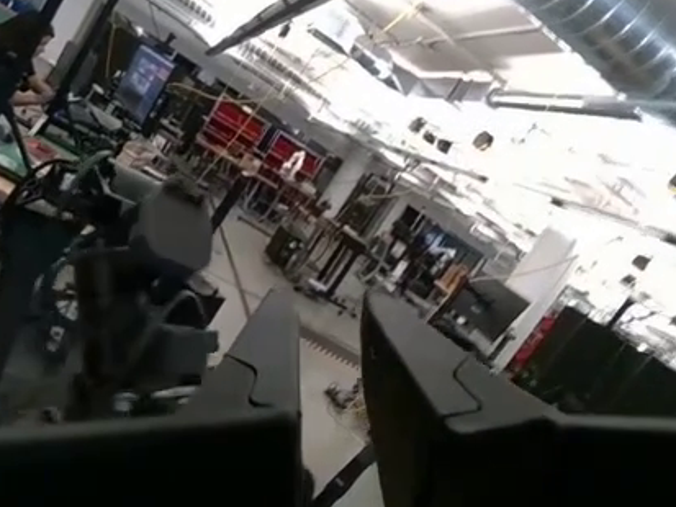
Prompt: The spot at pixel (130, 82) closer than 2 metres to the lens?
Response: no

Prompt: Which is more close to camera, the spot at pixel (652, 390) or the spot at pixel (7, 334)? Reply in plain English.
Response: The nearer to the camera, of the spot at pixel (652, 390) and the spot at pixel (7, 334), is the spot at pixel (7, 334).

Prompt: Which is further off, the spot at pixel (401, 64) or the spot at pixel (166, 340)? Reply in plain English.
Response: Of the spot at pixel (401, 64) and the spot at pixel (166, 340), the one farther from the camera is the spot at pixel (401, 64).

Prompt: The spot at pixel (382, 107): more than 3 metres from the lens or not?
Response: yes

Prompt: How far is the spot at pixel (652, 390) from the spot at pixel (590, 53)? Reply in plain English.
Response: The distance separating the spot at pixel (652, 390) and the spot at pixel (590, 53) is roughly 2.44 metres.

